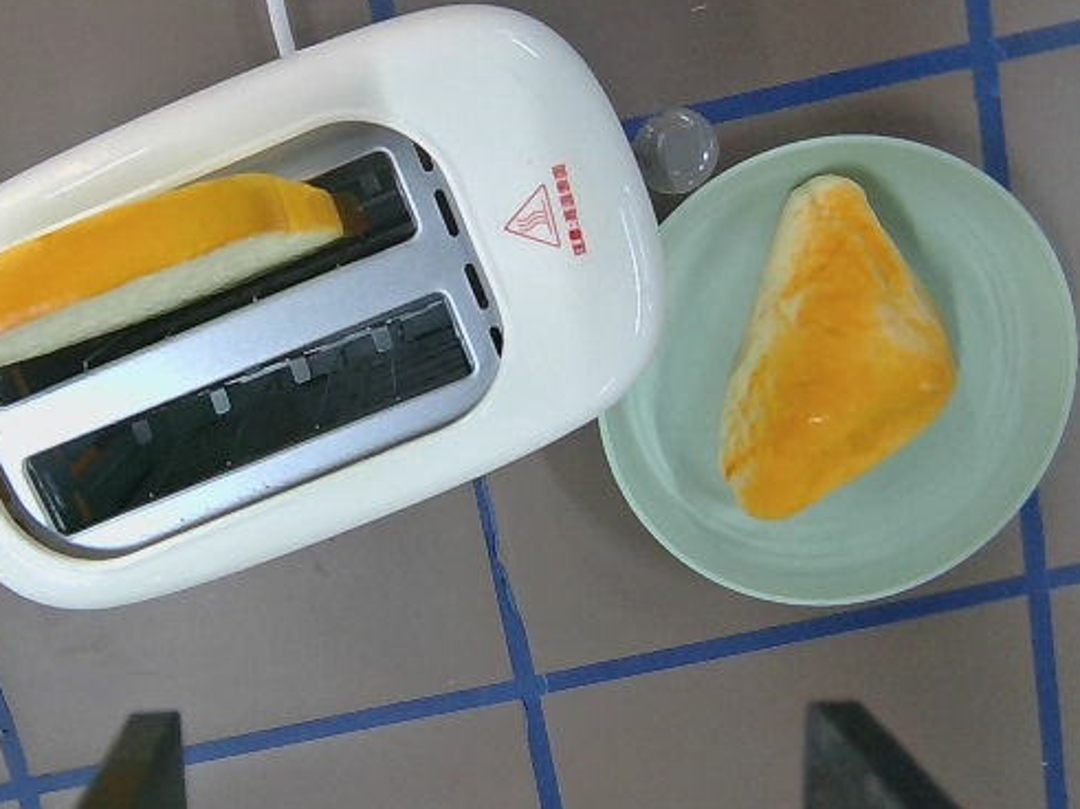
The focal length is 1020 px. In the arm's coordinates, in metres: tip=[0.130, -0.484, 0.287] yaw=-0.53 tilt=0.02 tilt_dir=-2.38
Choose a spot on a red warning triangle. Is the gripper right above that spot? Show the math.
Red warning triangle: pixel (535, 225)
Going straight down, the gripper lands at: (456, 497)
Error right in the picture ≈ 0.023 m
Error up in the picture ≈ 0.078 m
Picture right, in the arm's axes = (cos(yaw), sin(yaw)) = (cos(-0.53), sin(-0.53)) = (0.863, -0.506)
Picture up, in the arm's axes = (-sin(yaw), cos(yaw)) = (0.506, 0.863)
Move = error right × picture right + error up × picture up = 0.023 × (0.863, -0.506) + 0.078 × (0.506, 0.863) = (0.059, 0.056) m
Target = tip + move = (0.130, -0.484) + (0.059, 0.056) = (0.189, -0.428) m
Distance to move = √(0.059² + 0.056²) = 0.081 m
Lined up (within 0.02 m)? 0.081 ≥ 0.02, so no
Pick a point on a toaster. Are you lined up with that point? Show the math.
Toaster: pixel (34, 467)
Going straight down, the gripper lands at: (456, 497)
Error right in the picture ≈ -0.122 m
Error up in the picture ≈ 0.012 m
Picture right, in the arm's axes = (cos(yaw), sin(yaw)) = (cos(-0.53), sin(-0.53)) = (0.863, -0.506)
Picture up, in the arm's axes = (-sin(yaw), cos(yaw)) = (0.506, 0.863)
Move = error right × picture right + error up × picture up = -0.122 × (0.863, -0.506) + 0.012 × (0.506, 0.863) = (-0.099, 0.072) m
Target = tip + move = (0.130, -0.484) + (-0.099, 0.072) = (0.031, -0.412) m
Distance to move = √((-0.099)² + 0.072²) = 0.122 m
Lined up (within 0.02 m)? 0.122 ≥ 0.02, so no
